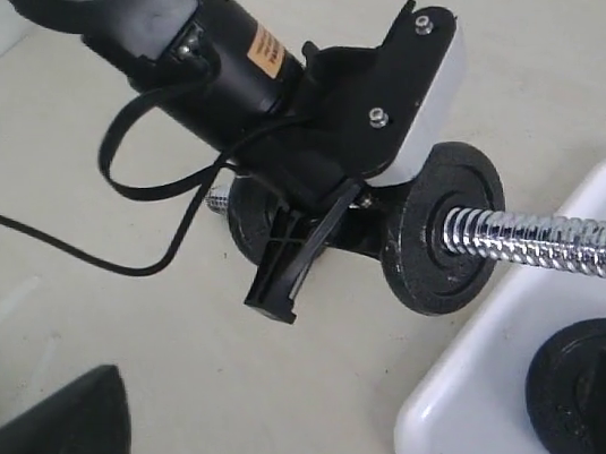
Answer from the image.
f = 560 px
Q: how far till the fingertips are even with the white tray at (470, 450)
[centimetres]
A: Around 16.3 cm
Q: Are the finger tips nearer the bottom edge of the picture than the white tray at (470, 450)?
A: No
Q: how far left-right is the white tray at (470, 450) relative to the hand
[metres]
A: Right: 0.070 m
